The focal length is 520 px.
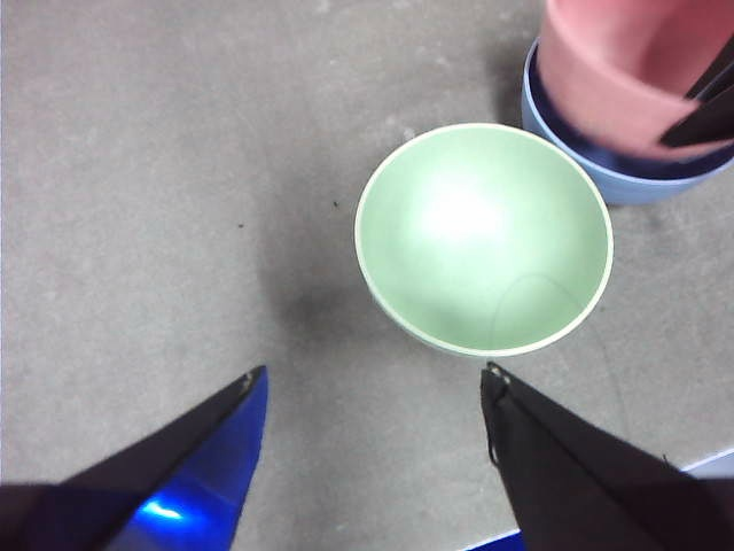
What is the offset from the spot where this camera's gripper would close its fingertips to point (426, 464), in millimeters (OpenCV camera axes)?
(31, 90, 210)

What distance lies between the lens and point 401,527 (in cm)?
32.1

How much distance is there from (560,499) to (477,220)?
0.995 ft

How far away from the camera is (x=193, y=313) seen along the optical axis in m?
0.38

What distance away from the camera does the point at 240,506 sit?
112 millimetres

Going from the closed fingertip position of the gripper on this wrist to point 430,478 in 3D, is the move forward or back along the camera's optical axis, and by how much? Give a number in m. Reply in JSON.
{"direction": "forward", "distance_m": 0.207}

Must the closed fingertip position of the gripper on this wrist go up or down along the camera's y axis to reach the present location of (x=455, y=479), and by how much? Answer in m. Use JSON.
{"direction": "down", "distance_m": 0.098}

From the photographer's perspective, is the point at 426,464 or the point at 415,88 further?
the point at 415,88

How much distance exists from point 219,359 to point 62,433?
0.365ft

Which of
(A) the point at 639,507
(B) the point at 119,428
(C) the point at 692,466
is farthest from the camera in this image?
(B) the point at 119,428

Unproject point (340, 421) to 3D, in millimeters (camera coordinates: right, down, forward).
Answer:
(-24, 96, 345)

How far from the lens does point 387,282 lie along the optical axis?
32.2 centimetres

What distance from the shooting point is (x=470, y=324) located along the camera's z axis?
0.34 meters

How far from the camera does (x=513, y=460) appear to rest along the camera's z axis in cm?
11.1

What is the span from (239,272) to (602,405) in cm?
26.8

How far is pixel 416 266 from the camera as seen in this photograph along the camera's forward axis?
1.200 feet

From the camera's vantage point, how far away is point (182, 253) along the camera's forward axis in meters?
0.39

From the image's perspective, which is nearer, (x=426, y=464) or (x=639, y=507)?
(x=639, y=507)

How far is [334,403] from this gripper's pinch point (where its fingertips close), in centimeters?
23.4

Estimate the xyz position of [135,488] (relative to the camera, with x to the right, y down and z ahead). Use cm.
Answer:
(-3.5, 3.1, 7.6)

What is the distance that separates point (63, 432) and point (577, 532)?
1.190 ft

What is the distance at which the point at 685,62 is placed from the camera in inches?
14.23

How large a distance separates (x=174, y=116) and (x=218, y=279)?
0.16 metres

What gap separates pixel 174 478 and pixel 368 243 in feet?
0.81

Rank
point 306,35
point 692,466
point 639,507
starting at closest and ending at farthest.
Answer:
1. point 639,507
2. point 692,466
3. point 306,35

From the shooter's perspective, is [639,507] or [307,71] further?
[307,71]

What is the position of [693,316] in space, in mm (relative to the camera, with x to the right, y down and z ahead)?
(218, 27, 360)
